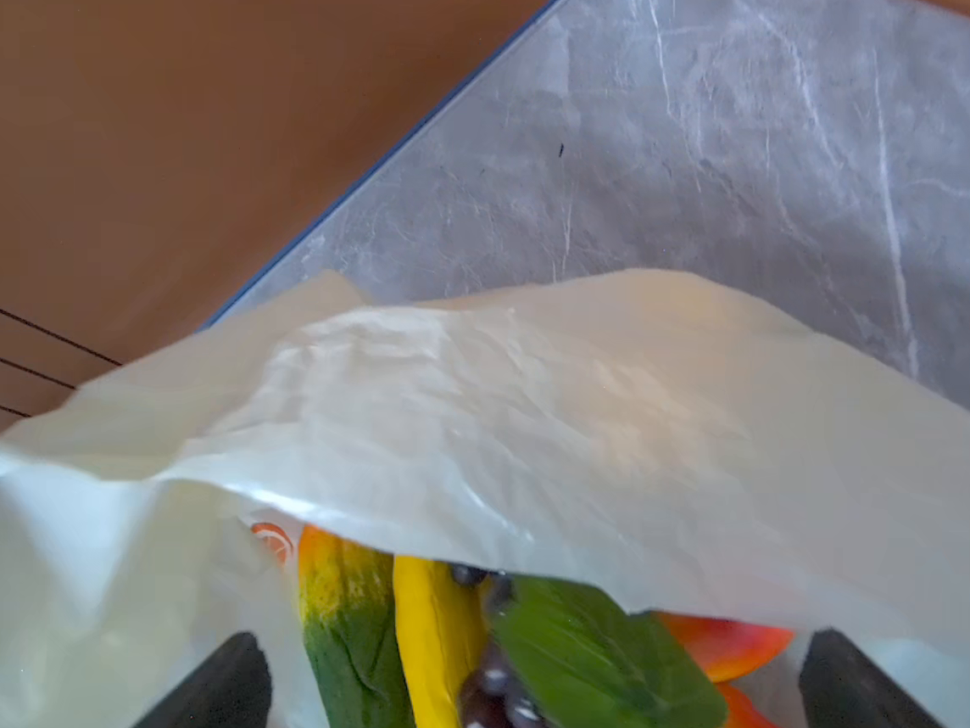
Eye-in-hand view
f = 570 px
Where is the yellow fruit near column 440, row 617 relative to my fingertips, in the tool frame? 4.3 centimeters to the left, 12.9 centimeters down, 11.1 centimeters forward
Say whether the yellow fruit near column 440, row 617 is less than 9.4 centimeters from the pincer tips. No
